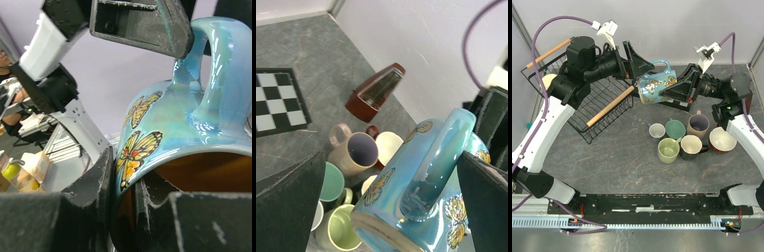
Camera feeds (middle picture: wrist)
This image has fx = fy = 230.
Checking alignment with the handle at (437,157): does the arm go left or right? Right.
